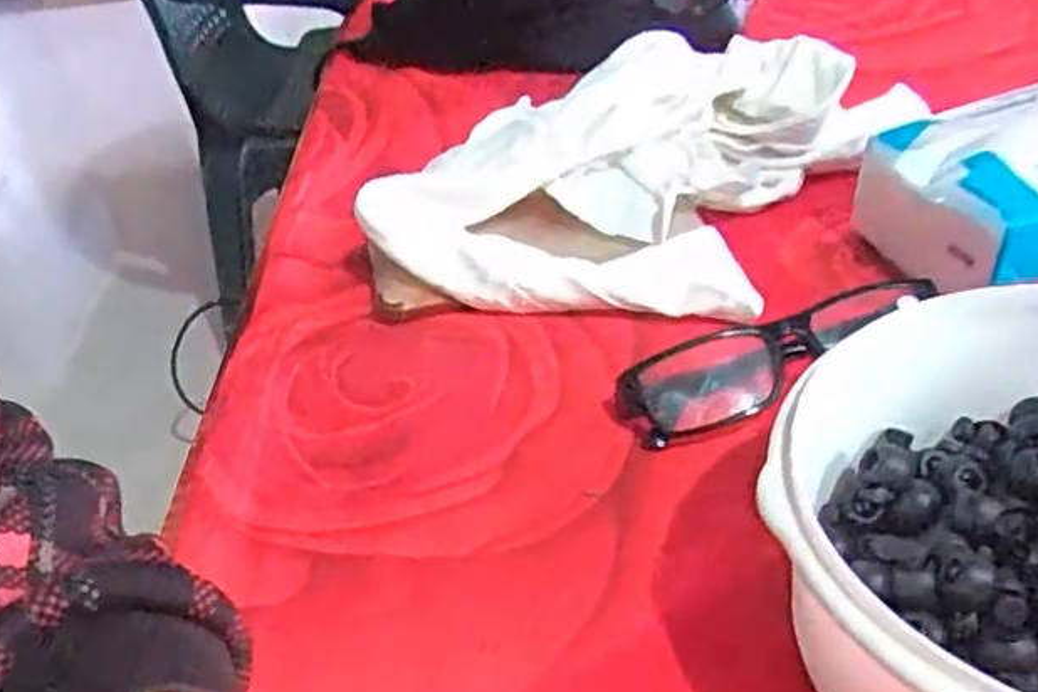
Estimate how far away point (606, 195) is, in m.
0.447
